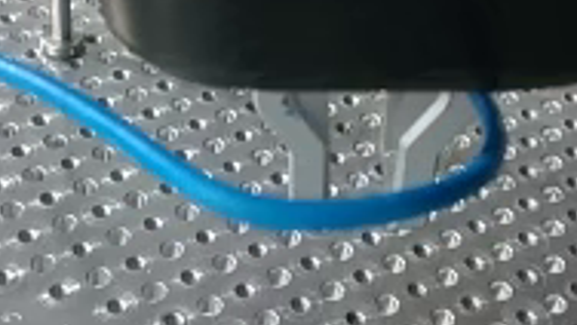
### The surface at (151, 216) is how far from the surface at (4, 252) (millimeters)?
54 mm

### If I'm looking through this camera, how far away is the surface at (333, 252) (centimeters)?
34.9 cm

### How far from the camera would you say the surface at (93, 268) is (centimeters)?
32.7 cm

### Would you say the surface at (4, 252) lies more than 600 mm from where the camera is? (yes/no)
no

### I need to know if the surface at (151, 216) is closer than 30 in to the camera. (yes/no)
yes

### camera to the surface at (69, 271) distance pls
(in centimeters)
32.5 cm

